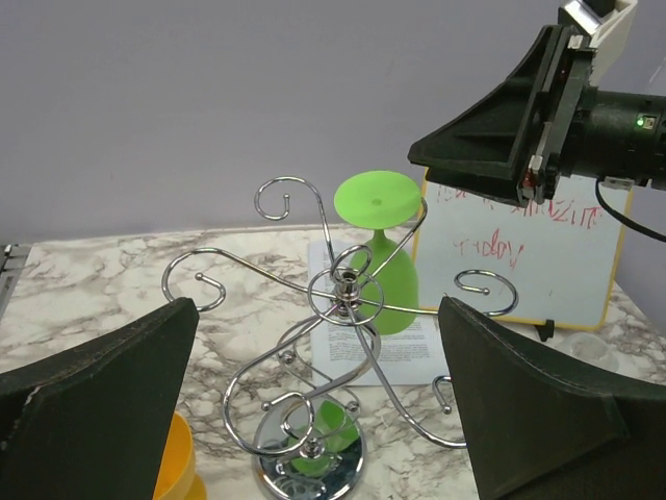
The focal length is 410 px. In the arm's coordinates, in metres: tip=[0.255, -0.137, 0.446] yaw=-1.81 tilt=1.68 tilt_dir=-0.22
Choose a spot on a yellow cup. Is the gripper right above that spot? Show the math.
Yellow cup: pixel (179, 483)
Where the gripper would land: below the picture
Gap right in the picture ≈ -0.087 m
Gap up in the picture ≈ 0.021 m
Picture right, in the arm's axes = (cos(yaw), sin(yaw)) = (cos(-1.81), sin(-1.81)) = (-0.237, -0.972)
Picture up, in the arm's axes = (-sin(yaw), cos(yaw)) = (0.972, -0.237)
Move = gap right · picture right + gap up · picture up = -0.087 · (-0.237, -0.972) + 0.021 · (0.972, -0.237) = (0.041, 0.080) m
Target = tip + move = (0.255, -0.137) + (0.041, 0.080) = (0.296, -0.057) m
Distance to move = √(0.041² + 0.080²) = 0.090 m
Lined up (within 0.02 m)? 0.090 ≥ 0.02, so no
